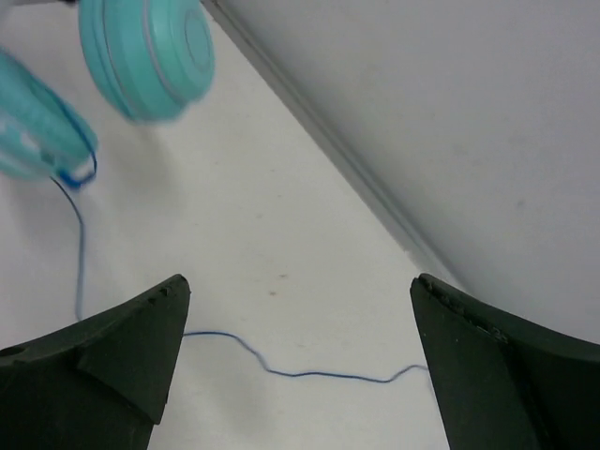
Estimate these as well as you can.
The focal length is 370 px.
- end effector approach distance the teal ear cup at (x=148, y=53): 12.1 cm
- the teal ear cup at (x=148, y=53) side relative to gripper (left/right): left
